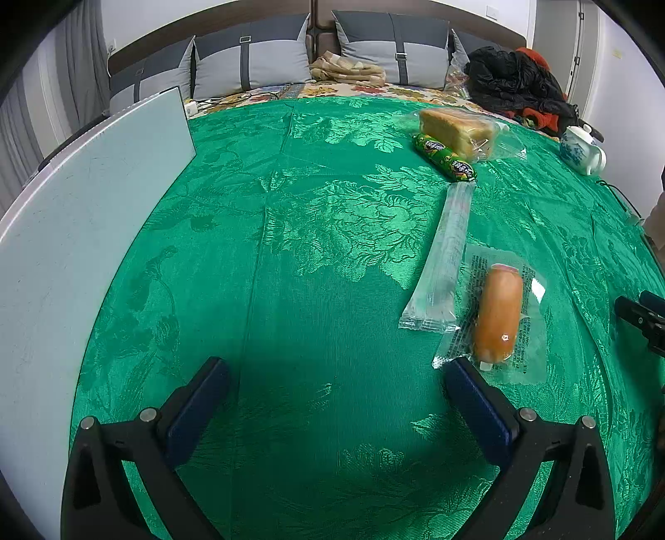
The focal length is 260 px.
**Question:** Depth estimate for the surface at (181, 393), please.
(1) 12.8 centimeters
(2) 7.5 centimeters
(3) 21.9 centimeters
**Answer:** 2

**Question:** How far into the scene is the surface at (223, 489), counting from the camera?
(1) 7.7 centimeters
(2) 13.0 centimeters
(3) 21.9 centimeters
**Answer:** 1

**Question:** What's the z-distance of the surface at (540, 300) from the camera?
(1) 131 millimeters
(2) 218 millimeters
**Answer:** 1

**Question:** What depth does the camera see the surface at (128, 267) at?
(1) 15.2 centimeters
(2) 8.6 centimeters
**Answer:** 1

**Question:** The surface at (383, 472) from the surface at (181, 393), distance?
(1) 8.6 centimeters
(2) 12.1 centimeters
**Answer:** 1

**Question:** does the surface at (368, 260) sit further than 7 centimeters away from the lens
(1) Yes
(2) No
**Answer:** 1

